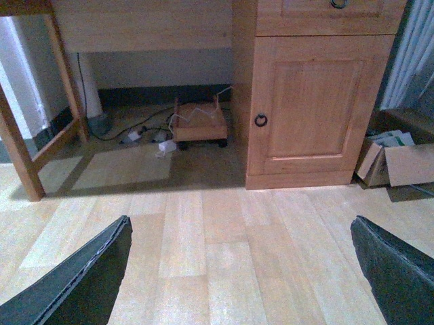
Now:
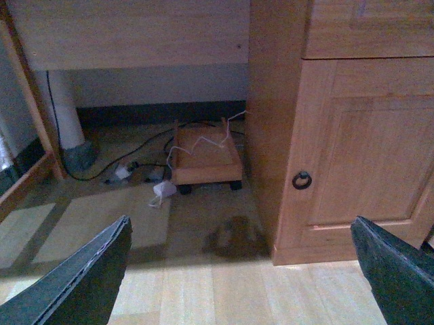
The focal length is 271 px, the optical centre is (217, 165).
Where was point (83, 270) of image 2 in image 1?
on the gripper
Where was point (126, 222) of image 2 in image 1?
on the gripper
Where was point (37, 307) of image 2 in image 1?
on the gripper
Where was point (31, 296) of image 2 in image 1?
on the gripper
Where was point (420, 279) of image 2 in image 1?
on the gripper
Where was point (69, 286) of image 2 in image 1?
on the gripper
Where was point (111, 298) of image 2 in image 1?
on the gripper
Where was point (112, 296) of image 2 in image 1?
on the gripper
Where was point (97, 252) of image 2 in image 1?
on the gripper
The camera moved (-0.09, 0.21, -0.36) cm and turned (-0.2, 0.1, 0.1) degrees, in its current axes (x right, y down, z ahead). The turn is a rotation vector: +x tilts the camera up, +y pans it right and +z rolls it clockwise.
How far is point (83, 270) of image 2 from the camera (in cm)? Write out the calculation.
Same point in image 1: it moves with the camera, so can't triangulate
Estimated depth ≈ 7.1 cm
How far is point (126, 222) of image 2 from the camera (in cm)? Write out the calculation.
Same point in image 1: it moves with the camera, so can't triangulate
Estimated depth ≈ 9.6 cm
